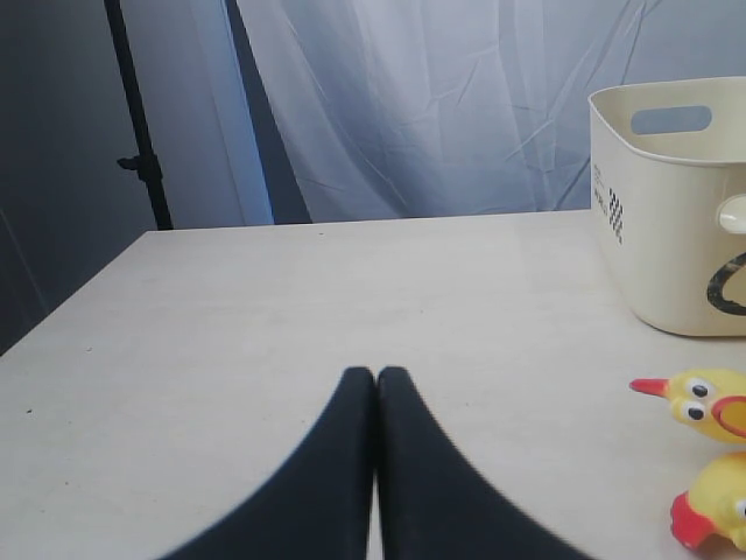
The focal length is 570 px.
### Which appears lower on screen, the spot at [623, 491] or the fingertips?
the spot at [623, 491]

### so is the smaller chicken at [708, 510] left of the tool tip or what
no

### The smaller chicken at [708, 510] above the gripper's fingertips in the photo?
no

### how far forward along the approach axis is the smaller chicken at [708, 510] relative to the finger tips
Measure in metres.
~0.121m

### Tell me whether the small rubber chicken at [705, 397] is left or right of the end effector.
right

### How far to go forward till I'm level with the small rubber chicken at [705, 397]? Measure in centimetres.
~14.1cm

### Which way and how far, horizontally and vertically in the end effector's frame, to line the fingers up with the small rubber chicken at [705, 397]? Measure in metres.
0.162m to the right; 0.094m down

